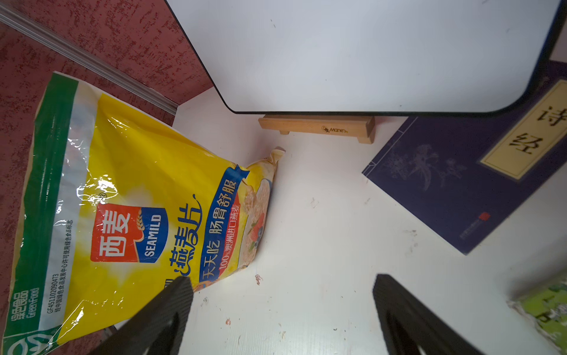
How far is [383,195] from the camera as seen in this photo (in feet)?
0.833

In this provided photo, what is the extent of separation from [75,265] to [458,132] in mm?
413

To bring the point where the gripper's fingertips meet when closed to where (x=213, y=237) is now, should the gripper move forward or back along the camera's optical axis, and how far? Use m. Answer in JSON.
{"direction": "forward", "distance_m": 0.167}

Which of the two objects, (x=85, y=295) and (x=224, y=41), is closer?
(x=85, y=295)

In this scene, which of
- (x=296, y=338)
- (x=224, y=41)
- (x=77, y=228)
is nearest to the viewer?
(x=77, y=228)

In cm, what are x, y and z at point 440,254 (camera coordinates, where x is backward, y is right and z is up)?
(-20.6, 16.6, -7.8)

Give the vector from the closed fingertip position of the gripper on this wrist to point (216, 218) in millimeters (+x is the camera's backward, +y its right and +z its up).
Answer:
(-168, -85, -4)

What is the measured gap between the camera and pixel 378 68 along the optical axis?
202 mm

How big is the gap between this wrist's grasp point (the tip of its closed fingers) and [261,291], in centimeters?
26.2

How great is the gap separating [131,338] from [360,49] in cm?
25.1

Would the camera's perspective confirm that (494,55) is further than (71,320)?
No

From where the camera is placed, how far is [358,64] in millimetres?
210

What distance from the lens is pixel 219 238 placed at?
268 mm

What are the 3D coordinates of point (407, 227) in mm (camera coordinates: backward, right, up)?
(-230, 147, -58)

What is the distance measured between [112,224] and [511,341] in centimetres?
37.2

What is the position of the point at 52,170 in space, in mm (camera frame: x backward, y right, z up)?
(-174, -200, 3)

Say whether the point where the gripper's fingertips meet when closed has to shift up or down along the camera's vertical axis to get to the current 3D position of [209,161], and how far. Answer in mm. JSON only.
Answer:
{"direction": "up", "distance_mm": 66}

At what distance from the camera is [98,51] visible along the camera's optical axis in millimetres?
596

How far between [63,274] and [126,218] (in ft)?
0.225

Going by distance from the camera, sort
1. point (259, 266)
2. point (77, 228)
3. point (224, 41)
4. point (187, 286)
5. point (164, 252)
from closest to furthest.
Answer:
point (187, 286) < point (77, 228) < point (164, 252) < point (224, 41) < point (259, 266)

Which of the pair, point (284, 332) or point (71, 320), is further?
point (284, 332)

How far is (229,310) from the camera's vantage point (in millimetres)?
348

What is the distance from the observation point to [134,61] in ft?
2.026

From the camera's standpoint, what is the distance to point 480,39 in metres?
0.148

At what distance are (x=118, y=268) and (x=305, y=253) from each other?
22.6cm

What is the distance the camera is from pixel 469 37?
0.150m

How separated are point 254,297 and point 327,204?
0.188 m
